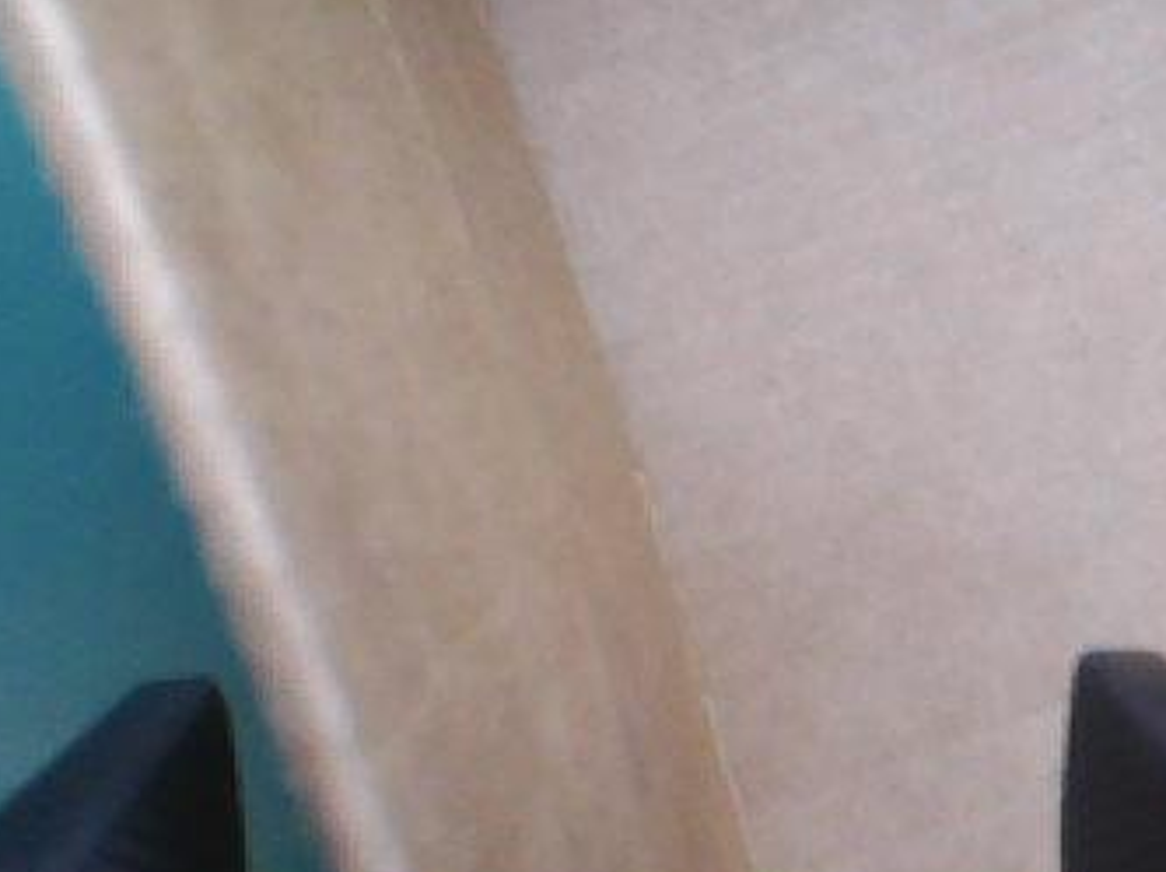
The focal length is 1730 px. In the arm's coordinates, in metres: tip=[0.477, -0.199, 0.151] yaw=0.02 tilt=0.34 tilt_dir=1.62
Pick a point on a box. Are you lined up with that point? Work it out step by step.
Box: at (828, 155)
Going straight down, the gripper lands at: (652, 618)
Gap right in the picture ≈ 0.021 m
Gap up in the picture ≈ 0.049 m
Picture right, in the arm's axes = (cos(yaw), sin(yaw)) = (cos(0.02), sin(0.02)) = (1.000, 0.020)
Picture up, in the arm's axes = (-sin(yaw), cos(yaw)) = (-0.020, 1.000)
Move = gap right × picture right + gap up × picture up = 0.021 × (1.000, 0.020) + 0.049 × (-0.020, 1.000) = (0.020, 0.049) m
Goal = tip + move = (0.477, -0.199) + (0.020, 0.049) = (0.497, -0.150) m
Length of the move = √(0.020² + 0.049²) = 0.053 m
Lined up (within 0.02 m)? 0.053 ≥ 0.02, so no
